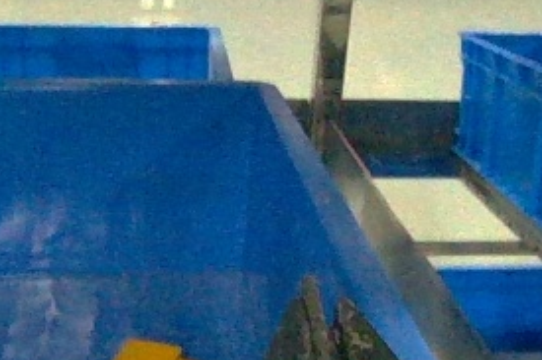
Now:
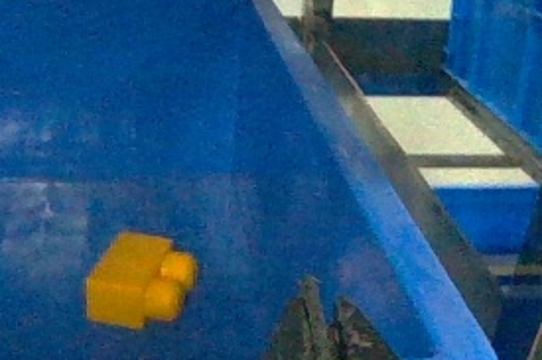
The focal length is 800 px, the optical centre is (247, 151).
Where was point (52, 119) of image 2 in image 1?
[59, 212]
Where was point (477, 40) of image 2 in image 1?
[489, 123]
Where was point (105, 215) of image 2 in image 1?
[111, 316]
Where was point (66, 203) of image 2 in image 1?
[71, 303]
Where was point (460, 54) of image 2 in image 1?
[471, 136]
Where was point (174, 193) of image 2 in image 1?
[183, 291]
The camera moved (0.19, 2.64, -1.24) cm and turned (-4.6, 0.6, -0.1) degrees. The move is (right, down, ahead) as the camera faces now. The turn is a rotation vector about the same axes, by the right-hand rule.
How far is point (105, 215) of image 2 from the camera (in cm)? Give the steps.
In image 1: (111, 316)
Lens distortion: small
With the camera's turn undone = (111, 316) rotated by (4.6, -0.6, 0.1) degrees = (104, 250)
Parallax in y = 250 - 215 = 35 px
Pixels from centre = 250 - 151 = 99 px
Depth = (focal length · move down - pixels from centre · move ahead) / parallax = (800 · 2.64 - 99 · (-1.24)) / 35 = (2112 - (-122.76)) / 35 = 2234.76 / 35 = 63.9 cm
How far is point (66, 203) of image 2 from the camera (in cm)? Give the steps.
In image 1: (71, 303)
Lens distortion: small
With the camera's turn undone = (71, 303) rotated by (4.6, -0.6, 0.1) degrees = (64, 237)
Parallax in y = 237 - 203 = 34 px
Pixels from centre = 237 - 151 = 86 px
Depth = (focal length · move down - pixels from centre · move ahead) / parallax = (800 · 2.64 - 86 · (-1.24)) / 34 = (2112 - (-106.64)) / 34 = 2218.64 / 34 = 65.3 cm
